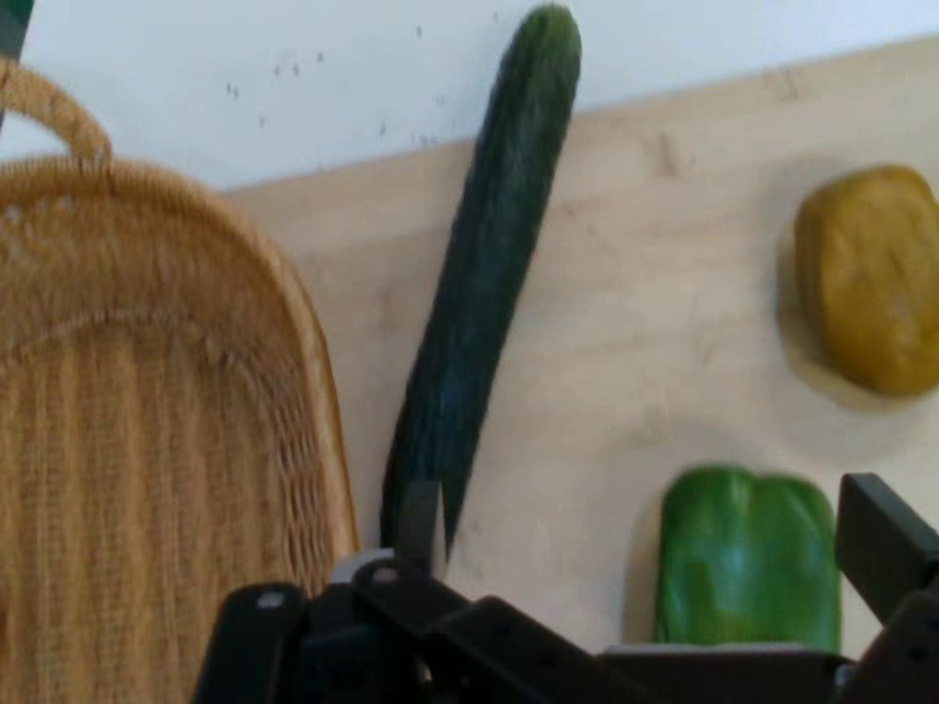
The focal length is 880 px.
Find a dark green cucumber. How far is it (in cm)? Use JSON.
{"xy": [486, 294], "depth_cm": 38.9}
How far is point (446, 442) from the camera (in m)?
0.37
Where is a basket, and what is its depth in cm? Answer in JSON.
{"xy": [147, 440], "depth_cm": 42.2}
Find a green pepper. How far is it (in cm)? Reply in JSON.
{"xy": [746, 559], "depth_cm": 33.1}
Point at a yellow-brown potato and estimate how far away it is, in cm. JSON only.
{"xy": [870, 279], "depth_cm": 35.2}
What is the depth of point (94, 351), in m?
0.44
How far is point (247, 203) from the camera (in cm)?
46.3
